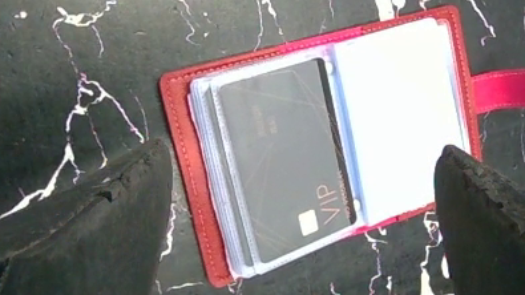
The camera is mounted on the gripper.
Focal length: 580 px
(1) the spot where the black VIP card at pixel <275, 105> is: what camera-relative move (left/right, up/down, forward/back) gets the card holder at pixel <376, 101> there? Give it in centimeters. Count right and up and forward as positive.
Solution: (-4.8, -0.1, -2.2)
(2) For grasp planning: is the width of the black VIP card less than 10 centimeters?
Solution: Yes.
